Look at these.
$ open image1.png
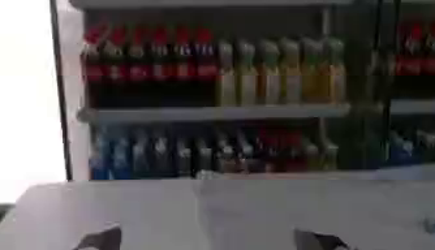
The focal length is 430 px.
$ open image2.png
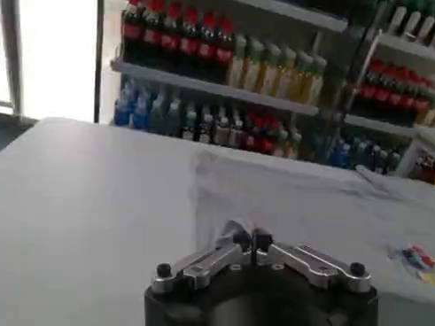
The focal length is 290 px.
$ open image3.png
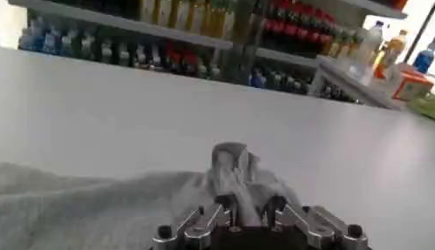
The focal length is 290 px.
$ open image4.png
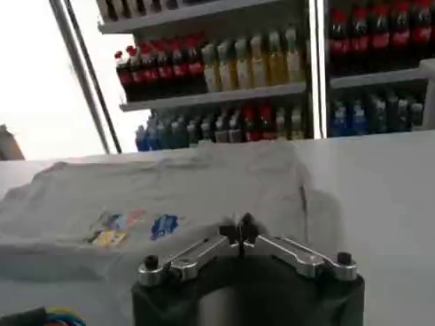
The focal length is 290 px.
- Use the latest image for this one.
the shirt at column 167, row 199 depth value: 46 cm
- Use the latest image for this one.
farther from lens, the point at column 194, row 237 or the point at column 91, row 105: the point at column 91, row 105
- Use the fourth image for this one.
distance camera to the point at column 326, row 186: 40 cm
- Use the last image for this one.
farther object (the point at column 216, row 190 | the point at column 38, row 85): the point at column 38, row 85
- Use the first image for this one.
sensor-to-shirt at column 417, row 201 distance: 60 cm
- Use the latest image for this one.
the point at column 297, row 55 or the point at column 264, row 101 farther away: the point at column 264, row 101
